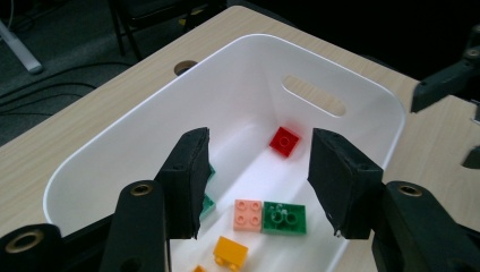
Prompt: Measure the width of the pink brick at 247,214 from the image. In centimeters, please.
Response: 3.1 cm.

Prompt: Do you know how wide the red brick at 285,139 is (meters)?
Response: 0.031 m.

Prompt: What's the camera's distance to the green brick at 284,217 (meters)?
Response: 0.275 m.

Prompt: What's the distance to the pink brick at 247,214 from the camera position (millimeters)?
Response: 277 mm.

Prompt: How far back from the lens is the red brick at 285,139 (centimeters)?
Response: 33.4 cm.

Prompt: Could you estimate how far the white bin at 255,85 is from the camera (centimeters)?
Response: 31.9 cm.

